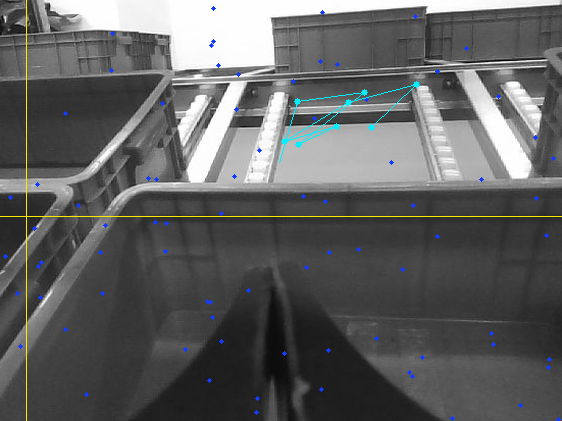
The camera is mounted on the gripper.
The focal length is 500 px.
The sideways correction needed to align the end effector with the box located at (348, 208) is 7.1 cm right.
